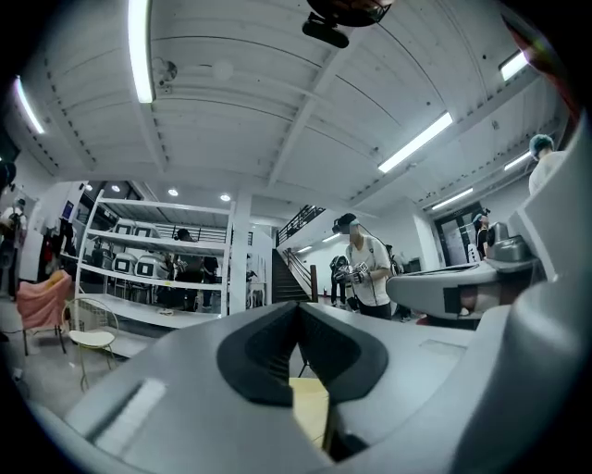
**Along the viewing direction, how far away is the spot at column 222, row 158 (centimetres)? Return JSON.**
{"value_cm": 203.2}

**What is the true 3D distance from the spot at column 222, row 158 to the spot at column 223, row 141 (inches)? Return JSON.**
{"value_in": 14.8}

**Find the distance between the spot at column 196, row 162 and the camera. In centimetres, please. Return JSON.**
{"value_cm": 198.9}

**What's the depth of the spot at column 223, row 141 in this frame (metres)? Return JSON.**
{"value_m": 1.711}

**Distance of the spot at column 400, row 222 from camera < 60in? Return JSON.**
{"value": false}

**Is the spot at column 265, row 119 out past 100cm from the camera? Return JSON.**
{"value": true}

